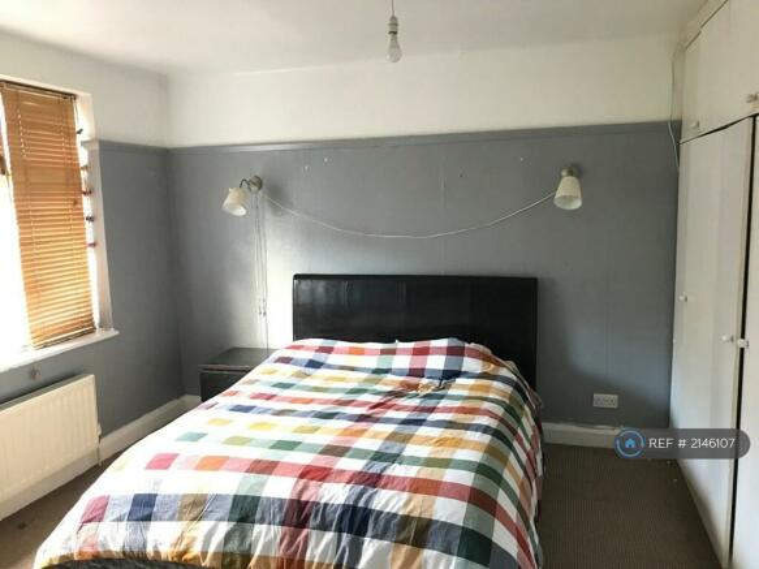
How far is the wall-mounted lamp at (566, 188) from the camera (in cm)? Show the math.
Endpoints: (569, 165), (569, 210)
Real size ≈ 23.8 cm
Apparent size = 210 − 165 = 45 px
Focal length ≈ 590 px
Distance = focal length × real size ÷ apparent size = 590 × 23.8 ÷ 45 = 312.0 cm
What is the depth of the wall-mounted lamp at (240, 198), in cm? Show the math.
Endpoints: (256, 175), (231, 215)
Real size ≈ 28.4 cm
Apparent size = √((256 − 231)² + (215 − 175)²) = 47 px
Distance = focal length × real size ÷ apparent size = 590 × 28.4 ÷ 47 = 356.5 cm
